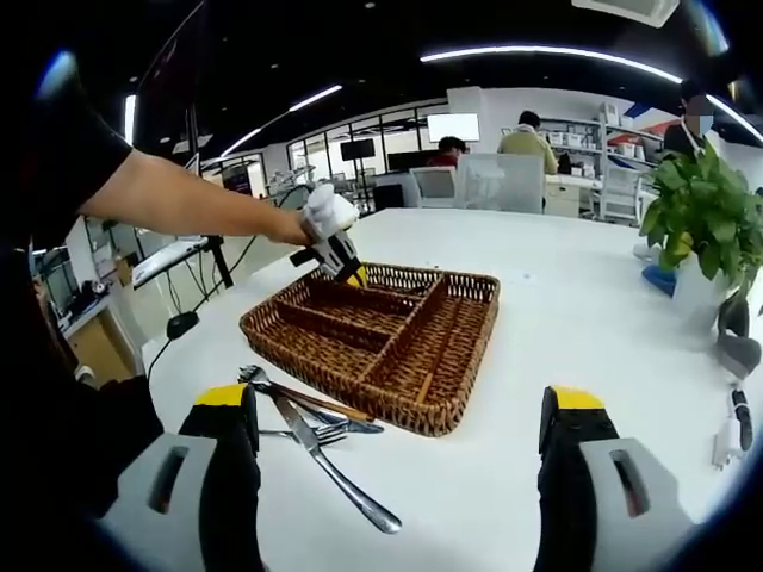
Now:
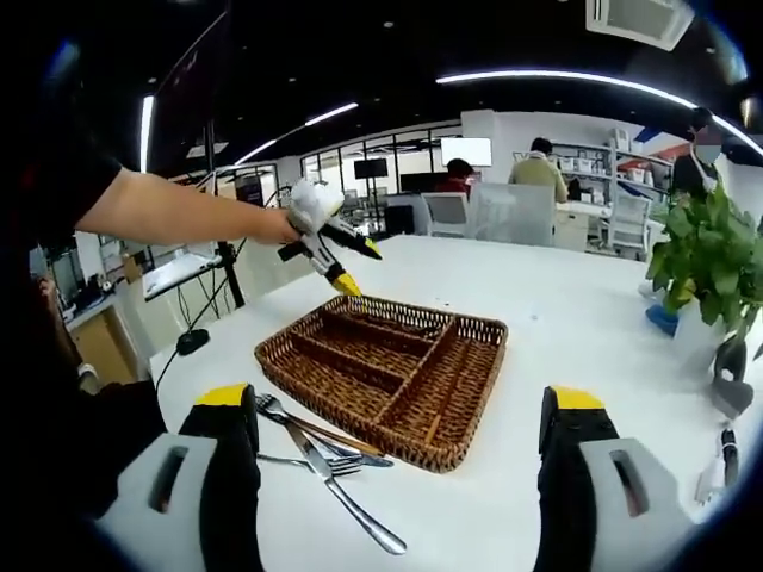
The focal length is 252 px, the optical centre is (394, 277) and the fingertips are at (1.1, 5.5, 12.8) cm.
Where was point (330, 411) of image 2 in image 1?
[315, 375]
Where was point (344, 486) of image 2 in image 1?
[331, 456]
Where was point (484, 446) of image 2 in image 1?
[481, 404]
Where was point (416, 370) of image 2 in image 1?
[403, 325]
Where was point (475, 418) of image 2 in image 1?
[469, 372]
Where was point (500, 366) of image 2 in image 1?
[493, 319]
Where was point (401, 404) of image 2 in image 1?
[389, 363]
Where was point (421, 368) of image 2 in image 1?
[409, 325]
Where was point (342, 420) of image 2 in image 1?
[328, 384]
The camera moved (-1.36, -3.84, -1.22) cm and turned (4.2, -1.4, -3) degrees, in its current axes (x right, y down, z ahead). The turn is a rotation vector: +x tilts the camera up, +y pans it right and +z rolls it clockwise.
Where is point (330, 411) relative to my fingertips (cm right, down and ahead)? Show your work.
In image 1: (315, 375)
Lens distortion: too large to triangulate
Estimated depth ≈ 27.5 cm
Right of the camera ≈ -8.0 cm
Down from the camera ≈ 16.8 cm
Offset = (right, down, depth) − fingertips = (-8.0, 16.8, 27.5) − (1.1, 5.5, 12.8) = (-9.1, 11.3, 14.7) cm
Between the fingers? no
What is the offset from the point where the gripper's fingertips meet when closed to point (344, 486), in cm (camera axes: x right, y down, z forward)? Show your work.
In image 1: (331, 456)
Lens distortion: too large to triangulate
Estimated depth ≈ 19.8 cm
Right of the camera ≈ -5.4 cm
Down from the camera ≈ 22.6 cm
Offset = (right, down, depth) − fingertips = (-5.4, 22.6, 19.8) − (1.1, 5.5, 12.8) = (-6.5, 17.1, 7.0) cm
Between the fingers? no
